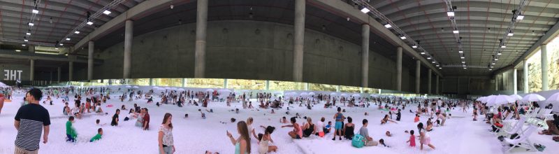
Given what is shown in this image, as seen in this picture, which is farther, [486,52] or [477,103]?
[486,52]

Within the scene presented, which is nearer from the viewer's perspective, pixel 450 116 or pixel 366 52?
pixel 450 116

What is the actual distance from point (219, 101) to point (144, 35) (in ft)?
82.4

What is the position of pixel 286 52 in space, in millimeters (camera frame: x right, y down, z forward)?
(774, -2891, 37031)

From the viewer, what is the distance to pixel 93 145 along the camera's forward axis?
9055mm

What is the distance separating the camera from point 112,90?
28516 millimetres

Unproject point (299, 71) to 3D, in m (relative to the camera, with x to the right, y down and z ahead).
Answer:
(1.69, -0.51, 27.02)

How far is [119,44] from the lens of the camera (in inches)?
1895

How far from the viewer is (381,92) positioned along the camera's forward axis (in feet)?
126

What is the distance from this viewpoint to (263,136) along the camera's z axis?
8.62m

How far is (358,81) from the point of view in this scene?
47.9 meters

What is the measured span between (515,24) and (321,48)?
2058 centimetres

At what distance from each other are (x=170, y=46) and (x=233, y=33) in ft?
28.2

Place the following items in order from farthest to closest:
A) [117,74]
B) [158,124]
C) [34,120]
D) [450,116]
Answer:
[117,74]
[450,116]
[158,124]
[34,120]

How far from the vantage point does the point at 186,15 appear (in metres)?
32.7

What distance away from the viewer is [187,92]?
2300 centimetres

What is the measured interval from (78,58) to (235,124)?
177 ft

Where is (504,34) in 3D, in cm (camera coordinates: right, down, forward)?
(2542, -477, 3584)

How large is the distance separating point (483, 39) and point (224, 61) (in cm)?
3222

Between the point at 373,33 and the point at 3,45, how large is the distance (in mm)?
65708

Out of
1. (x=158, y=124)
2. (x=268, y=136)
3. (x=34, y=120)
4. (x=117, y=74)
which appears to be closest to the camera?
(x=34, y=120)

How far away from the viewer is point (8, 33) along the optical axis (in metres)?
43.5

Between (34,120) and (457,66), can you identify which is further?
(457,66)
